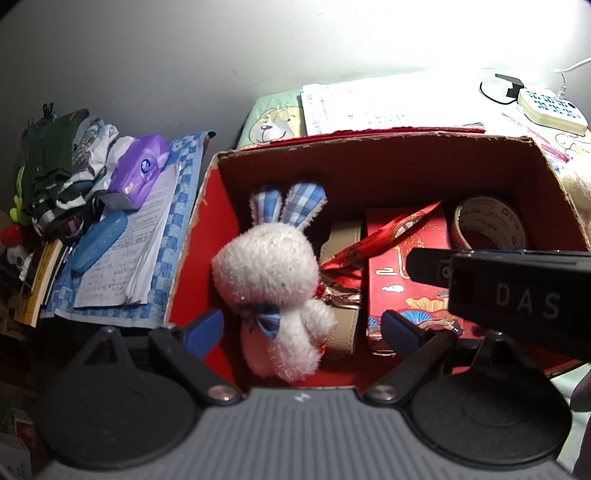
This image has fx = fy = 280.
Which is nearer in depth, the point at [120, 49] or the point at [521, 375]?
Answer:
The point at [521, 375]
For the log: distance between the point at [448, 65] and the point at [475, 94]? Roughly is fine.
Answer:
Roughly 9 cm
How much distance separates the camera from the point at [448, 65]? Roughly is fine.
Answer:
Roughly 43 cm
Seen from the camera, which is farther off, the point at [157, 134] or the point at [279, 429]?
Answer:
The point at [157, 134]
